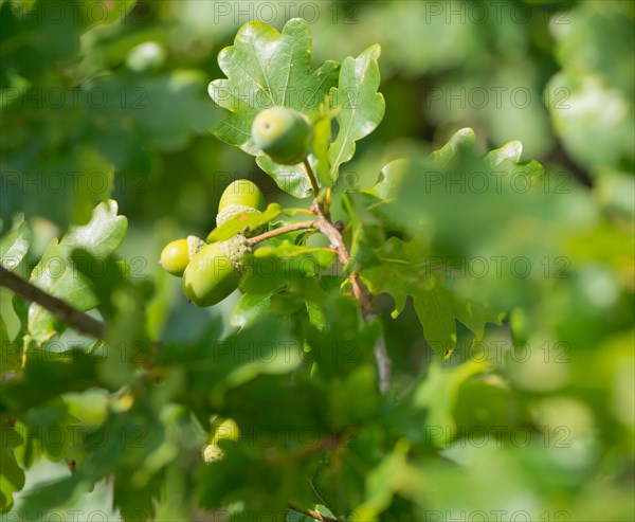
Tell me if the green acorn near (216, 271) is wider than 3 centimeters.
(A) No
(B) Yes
(A)
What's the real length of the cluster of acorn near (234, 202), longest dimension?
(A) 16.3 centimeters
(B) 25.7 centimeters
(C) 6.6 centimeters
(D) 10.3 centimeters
(C)
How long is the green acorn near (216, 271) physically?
2.5 centimeters
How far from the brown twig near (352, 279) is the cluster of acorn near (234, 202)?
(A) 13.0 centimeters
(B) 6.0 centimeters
(B)
